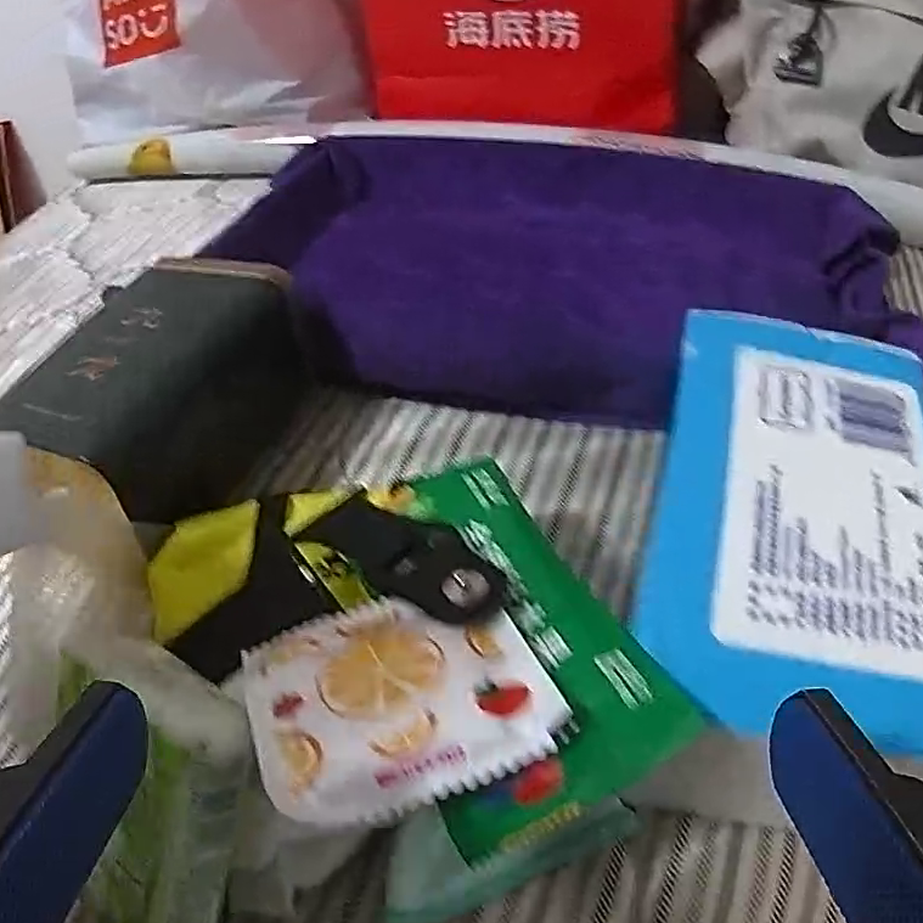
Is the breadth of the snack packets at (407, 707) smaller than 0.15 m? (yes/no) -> yes
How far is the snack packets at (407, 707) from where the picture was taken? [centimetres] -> Its depth is about 15.2 cm.
